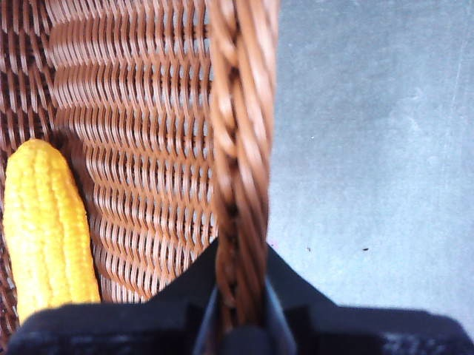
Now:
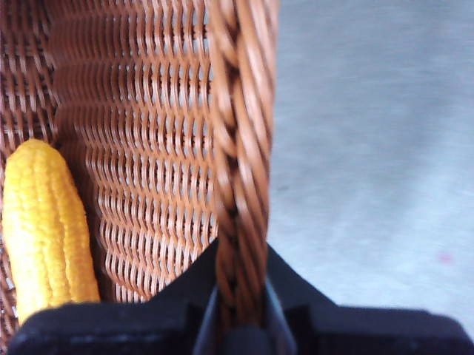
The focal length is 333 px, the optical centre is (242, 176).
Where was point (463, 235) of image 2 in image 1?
[282, 218]
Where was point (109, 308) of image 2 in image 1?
on the gripper
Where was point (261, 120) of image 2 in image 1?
moved
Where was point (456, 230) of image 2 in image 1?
[275, 216]
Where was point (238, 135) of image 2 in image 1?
moved
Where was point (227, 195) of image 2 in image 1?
moved
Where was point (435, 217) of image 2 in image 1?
hidden
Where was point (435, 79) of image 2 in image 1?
hidden
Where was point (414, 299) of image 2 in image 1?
hidden
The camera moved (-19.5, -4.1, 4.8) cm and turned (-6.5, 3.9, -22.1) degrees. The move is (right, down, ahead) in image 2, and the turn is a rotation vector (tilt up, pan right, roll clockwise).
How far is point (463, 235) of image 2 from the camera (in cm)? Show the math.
Match in image 1: (282, 218)
Lens distortion: small
Corrected for the turn = (282, 218) rotated by (6.5, -3.9, 22.1) degrees = (248, 188)
Disparity in x = 248 - 463 = -215 px
Pixels from centre = 248 - 242 = 6 px
Depth = (focal length * move right - pixels from centre * move ahead) / disparity = (333 * (-19.5) - 6 * 4.8) / (-215) = (-6493.5 - 28.8) / (-215) = -6522.3 / (-215) = 30.3 cm
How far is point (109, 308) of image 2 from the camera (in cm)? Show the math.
Match in image 1: it moves with the camera, so can't triangulate
Depth by eye ≈ 5.7 cm
